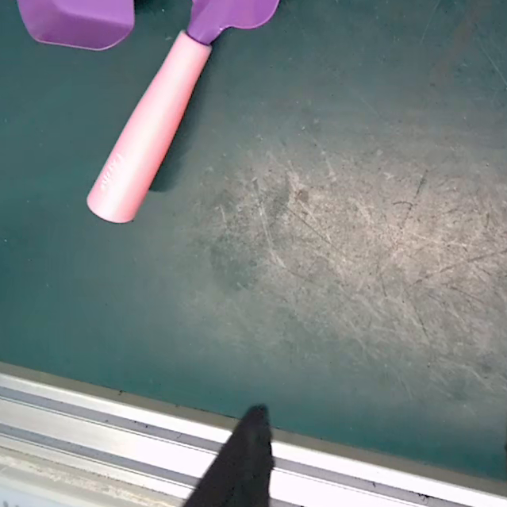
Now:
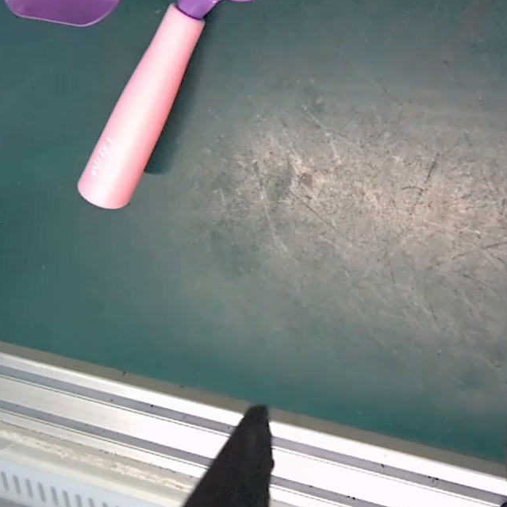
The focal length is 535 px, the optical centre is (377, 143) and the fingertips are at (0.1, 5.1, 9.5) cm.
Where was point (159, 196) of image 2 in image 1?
[163, 213]
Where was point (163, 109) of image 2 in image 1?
[170, 128]
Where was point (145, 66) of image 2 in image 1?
[155, 87]
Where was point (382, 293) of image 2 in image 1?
[374, 307]
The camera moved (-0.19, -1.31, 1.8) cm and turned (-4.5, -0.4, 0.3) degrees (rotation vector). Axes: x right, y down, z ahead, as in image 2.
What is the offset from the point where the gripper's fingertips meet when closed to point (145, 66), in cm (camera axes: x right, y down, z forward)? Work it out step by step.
Same point in image 1: (155, 87)
Lens distortion: small
Without the rotation = (155, 87) rotated by (4.5, 0.4, -0.3) degrees = (156, 45)
Shift in y = 45 - 66 = -21 px
Pixels from centre = 45 - 143 = -98 px
Depth = (focal length · move down - pixels from centre · move ahead) / shift = (535 · (-1.31) - (-98) · 1.8) / (-21) = (-700.85 - (-176.4)) / (-21) = -524.45 / (-21) = 25.0 cm
Right of the camera ≈ -10.9 cm
Down from the camera ≈ -3.4 cm
From the fingertips = (right, down, depth) - fingertips = (-10.9, -3.4, 25.0) - (0.1, 5.1, 9.5) = (-11.0, -8.5, 15.5) cm
Between the fingers? no
